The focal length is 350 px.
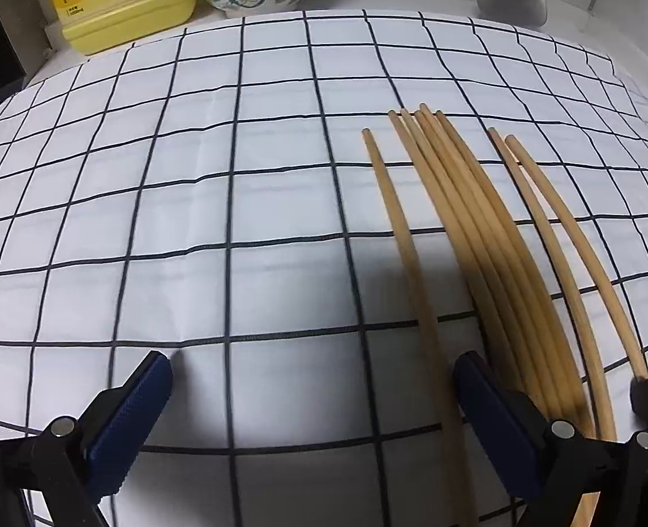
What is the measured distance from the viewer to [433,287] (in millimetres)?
129

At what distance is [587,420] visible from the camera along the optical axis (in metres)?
0.10

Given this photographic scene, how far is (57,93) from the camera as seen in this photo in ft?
0.62

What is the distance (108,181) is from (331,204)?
117mm

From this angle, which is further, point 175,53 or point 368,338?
point 175,53

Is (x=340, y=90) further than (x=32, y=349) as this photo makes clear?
Yes

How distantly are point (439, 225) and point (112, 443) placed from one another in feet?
0.46

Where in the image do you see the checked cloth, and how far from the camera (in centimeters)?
(197, 218), 14.1 centimeters

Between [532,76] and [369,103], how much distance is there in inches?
6.13

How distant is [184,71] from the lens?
19.4cm

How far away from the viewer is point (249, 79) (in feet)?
0.63

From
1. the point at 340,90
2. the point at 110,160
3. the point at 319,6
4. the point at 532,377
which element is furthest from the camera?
the point at 319,6

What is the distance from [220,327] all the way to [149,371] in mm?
32

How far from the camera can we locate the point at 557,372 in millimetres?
108

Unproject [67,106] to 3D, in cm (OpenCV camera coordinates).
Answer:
(-18.8, -11.5, 18.4)

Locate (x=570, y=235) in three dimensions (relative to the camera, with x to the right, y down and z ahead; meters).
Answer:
(0.124, -0.013, 0.142)

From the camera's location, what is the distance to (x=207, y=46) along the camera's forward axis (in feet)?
0.67

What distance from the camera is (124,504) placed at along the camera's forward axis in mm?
84
